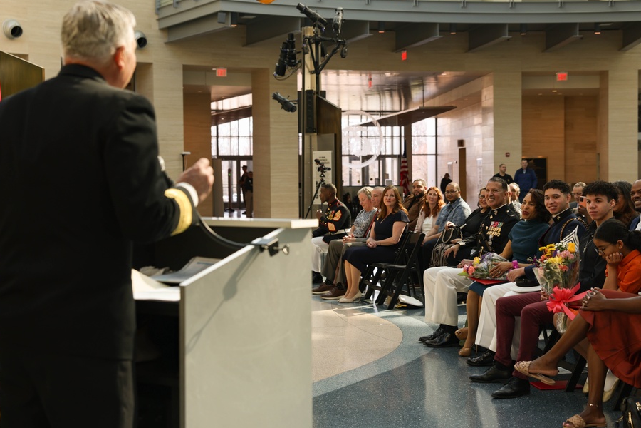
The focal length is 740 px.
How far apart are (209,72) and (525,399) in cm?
1656

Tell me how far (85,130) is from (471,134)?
22.6 m

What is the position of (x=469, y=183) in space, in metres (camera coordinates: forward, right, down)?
(23.24, 4.72, -0.96)

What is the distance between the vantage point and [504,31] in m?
18.2

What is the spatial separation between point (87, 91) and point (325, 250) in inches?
347

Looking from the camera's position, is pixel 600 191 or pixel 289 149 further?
pixel 289 149

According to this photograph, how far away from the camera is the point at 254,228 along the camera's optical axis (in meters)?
2.56

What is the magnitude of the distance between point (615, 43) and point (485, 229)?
607 inches

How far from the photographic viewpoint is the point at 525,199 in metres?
5.76

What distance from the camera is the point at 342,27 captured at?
18.1 metres

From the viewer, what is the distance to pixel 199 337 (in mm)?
2083

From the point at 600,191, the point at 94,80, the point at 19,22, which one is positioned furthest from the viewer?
the point at 19,22

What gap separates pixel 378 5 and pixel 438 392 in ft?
46.5

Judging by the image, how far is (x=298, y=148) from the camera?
19707 millimetres

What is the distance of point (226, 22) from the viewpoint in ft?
55.5

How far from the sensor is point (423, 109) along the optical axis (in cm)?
2142

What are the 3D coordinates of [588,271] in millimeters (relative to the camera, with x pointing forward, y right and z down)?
(4754, 1743, 372)

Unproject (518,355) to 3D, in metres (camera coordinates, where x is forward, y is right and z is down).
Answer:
(4.76, 1.29, 0.92)

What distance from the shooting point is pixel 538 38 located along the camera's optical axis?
65.7 ft

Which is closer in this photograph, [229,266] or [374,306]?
[229,266]

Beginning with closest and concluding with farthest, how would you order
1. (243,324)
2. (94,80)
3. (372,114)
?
(94,80), (243,324), (372,114)

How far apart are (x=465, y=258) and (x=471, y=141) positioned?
54.0ft
